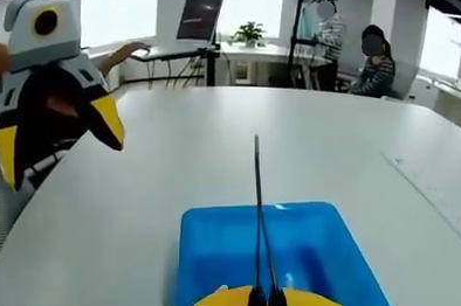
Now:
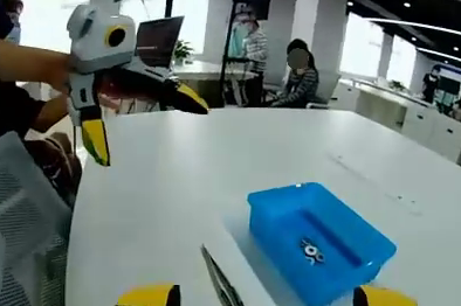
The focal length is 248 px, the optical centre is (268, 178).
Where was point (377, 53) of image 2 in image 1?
[457, 53]
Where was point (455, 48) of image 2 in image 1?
out of view
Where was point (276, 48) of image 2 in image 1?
[354, 38]
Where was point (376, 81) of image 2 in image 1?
[456, 82]
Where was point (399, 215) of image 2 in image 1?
out of view
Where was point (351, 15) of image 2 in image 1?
[431, 9]
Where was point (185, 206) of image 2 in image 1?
[138, 206]
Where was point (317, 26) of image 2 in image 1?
[396, 17]
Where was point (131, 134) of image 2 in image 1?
[145, 110]
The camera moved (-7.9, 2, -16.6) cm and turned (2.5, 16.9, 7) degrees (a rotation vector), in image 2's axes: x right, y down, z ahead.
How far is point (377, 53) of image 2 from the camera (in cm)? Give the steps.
In image 1: (457, 53)
Lens distortion: too large to triangulate
Estimated depth ≈ 515.8 cm
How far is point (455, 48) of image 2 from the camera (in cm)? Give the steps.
In image 1: out of view, so can't triangulate
Estimated depth ≈ 414.6 cm
